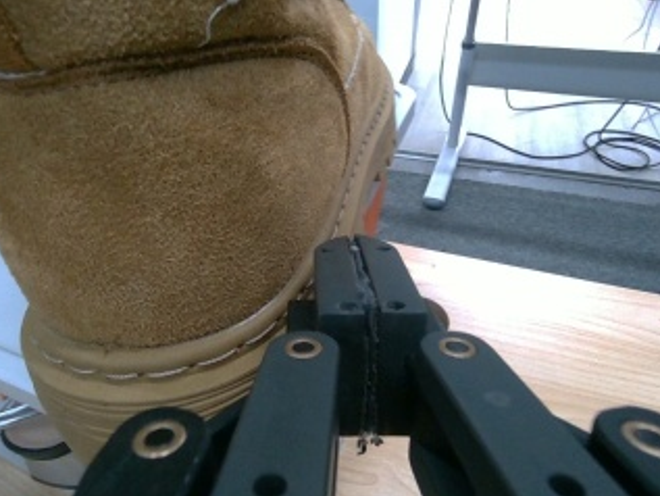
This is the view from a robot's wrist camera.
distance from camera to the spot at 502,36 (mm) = 1454
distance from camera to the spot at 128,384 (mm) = 118
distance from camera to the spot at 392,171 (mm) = 1636
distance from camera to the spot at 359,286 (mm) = 91
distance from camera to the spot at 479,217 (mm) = 1434
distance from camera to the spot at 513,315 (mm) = 370
